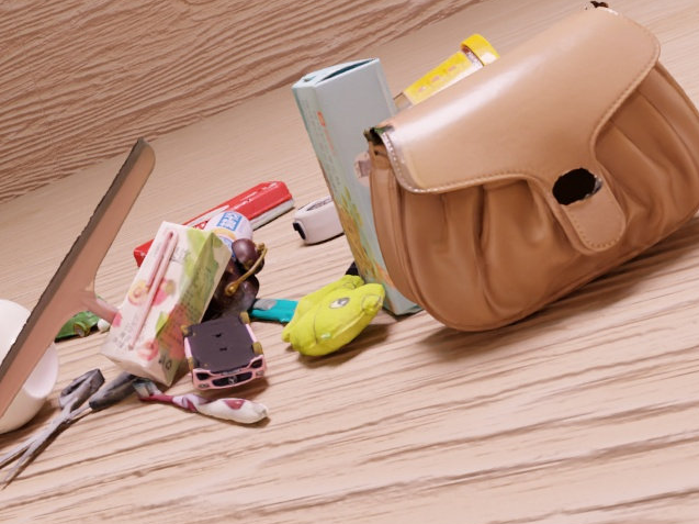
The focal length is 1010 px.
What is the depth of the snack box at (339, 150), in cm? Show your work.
Opposite edges: (332, 66), (415, 313)
Real size parallel to the image plane ≈ 18.4 cm
Size in pixels = √((415 - 332)² + (313 - 66)²) = 261 px
Depth = focal length × real size / size in pixels = 1010 × 18.4 / 261 = 71.2 cm
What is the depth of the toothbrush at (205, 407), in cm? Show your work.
Opposite edges: (134, 388), (267, 417)
Real size parallel to the image plane ≈ 9.6 cm
Size in pixels = √((267 - 134)² + (417 - 388)²) = 136 px
Depth = focal length × real size / size in pixels = 1010 × 9.6 / 136 = 71.3 cm
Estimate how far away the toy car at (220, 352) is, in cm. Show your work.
Opposite edges: (188, 365), (261, 345)
Real size parallel to the image plane ≈ 5.5 cm
Size in pixels = √((261 - 188)² + (365 - 345)²) = 76 px
Depth = focal length × real size / size in pixels = 1010 × 5.5 / 76 = 73.1 cm
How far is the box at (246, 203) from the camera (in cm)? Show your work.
Opposite edges: (139, 265), (288, 189)
Real size parallel to the image plane ≈ 20.1 cm
Size in pixels = √((288 - 139)² + (265 - 189)²) = 167 px
Depth = focal length × real size / size in pixels = 1010 × 20.1 / 167 = 121.6 cm
